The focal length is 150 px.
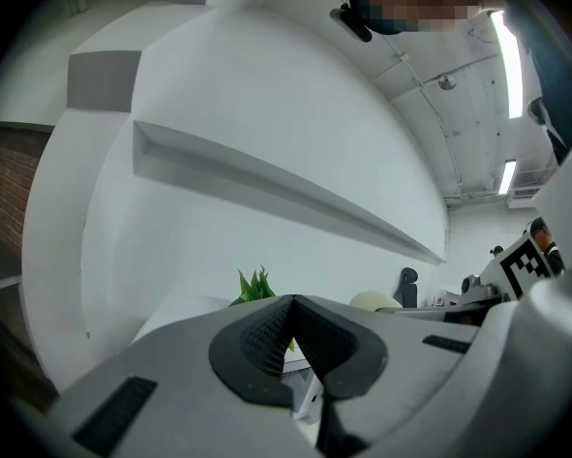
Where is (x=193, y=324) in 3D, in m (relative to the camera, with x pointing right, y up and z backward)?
(-0.051, -0.053, -0.065)

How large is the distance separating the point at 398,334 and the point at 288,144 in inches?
23.47

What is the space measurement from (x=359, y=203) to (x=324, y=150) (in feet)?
1.02

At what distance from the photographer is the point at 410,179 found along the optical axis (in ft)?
3.54

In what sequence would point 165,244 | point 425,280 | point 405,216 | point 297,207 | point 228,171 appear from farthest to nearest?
point 425,280
point 405,216
point 297,207
point 228,171
point 165,244

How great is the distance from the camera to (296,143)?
526 mm

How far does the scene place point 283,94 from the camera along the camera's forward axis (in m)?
0.51

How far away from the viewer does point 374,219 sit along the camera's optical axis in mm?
830

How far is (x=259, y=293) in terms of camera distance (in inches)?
10.41

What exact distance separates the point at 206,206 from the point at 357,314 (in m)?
0.60

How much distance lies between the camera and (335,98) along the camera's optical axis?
2.195ft

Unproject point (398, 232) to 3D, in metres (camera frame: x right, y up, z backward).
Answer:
(0.901, -0.036, -0.993)

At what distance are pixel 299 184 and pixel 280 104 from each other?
0.36m

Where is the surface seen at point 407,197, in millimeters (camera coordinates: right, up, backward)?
(1039, 270, -1002)

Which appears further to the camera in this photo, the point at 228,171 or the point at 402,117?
the point at 402,117

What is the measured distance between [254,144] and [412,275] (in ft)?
6.09

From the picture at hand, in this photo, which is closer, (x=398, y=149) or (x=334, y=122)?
(x=334, y=122)

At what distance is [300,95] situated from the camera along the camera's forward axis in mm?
552

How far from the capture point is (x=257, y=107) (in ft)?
1.50

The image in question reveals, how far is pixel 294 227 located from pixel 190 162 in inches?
21.62

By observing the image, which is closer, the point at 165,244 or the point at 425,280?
the point at 165,244

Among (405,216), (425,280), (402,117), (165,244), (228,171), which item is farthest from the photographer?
(425,280)

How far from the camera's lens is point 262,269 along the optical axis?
0.63 m
